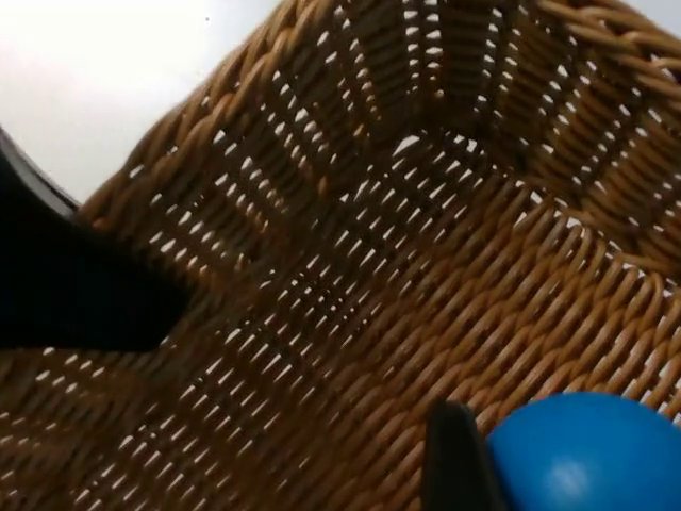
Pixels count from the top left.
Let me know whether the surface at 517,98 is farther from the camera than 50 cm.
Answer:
no
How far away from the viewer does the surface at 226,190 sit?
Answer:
It's roughly 20.5 cm from the lens.
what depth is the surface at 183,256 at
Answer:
Around 20.5 cm.
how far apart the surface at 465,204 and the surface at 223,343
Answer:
Roughly 10.6 cm in a straight line.
